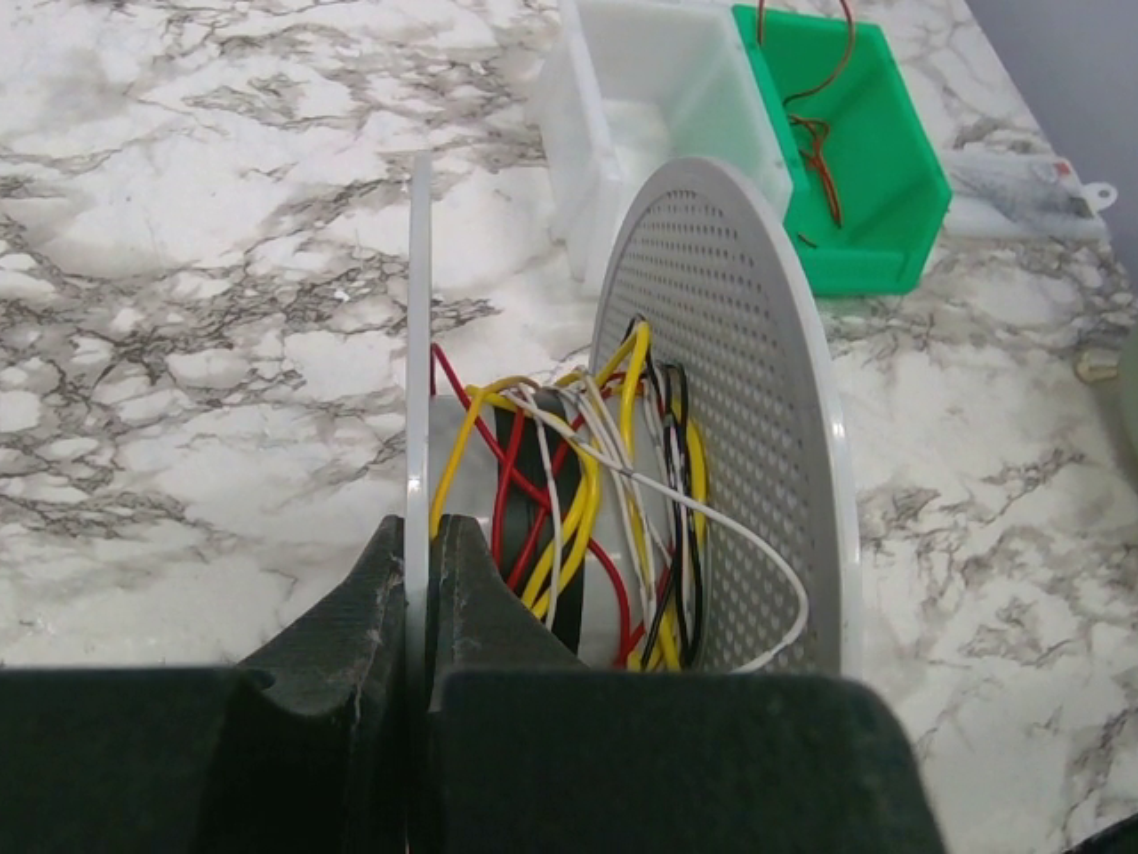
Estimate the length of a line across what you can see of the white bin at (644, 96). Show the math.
Physical size: about 13.1 cm
Edges: (547, 157), (754, 85)
Size in pixels = sqrt((754 - 547)^2 + (157 - 85)^2) = 219 px
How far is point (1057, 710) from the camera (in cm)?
45.9
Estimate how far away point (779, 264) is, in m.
0.132
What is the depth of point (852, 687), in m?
0.035
